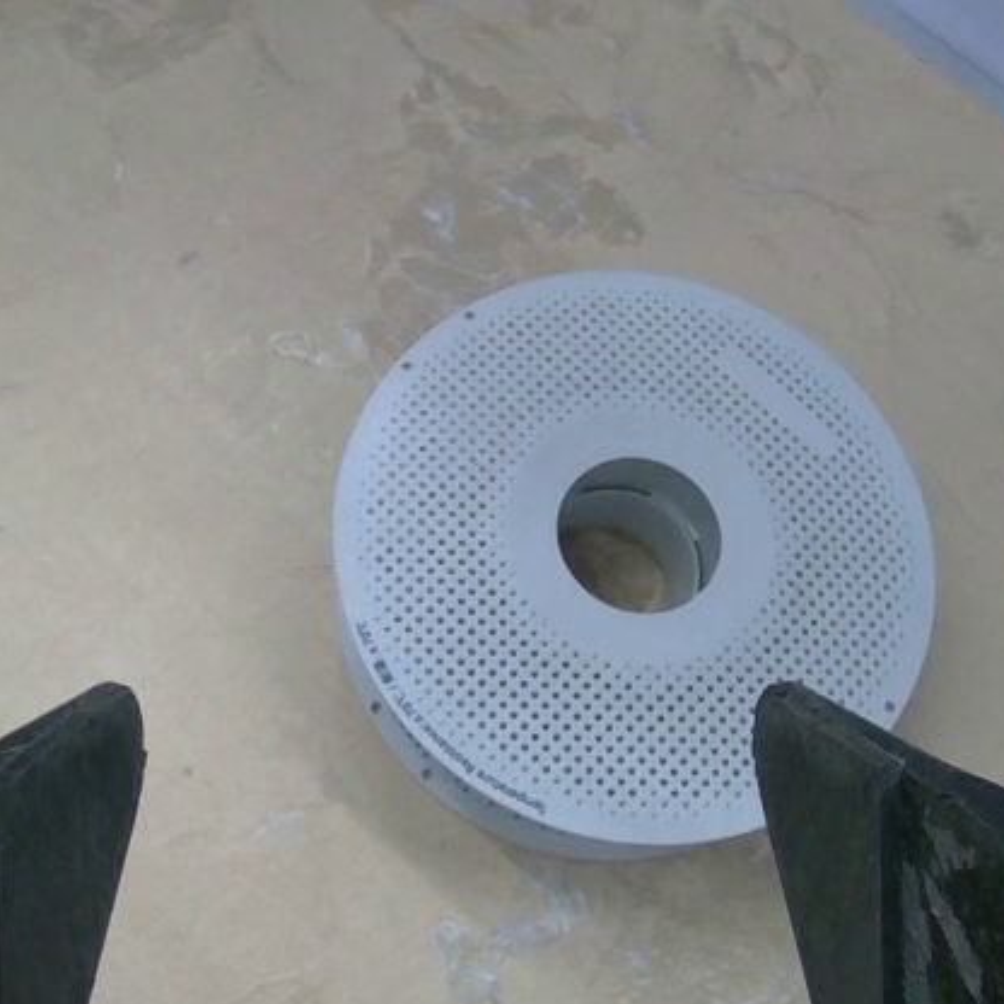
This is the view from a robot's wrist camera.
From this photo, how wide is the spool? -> About 198 millimeters across.
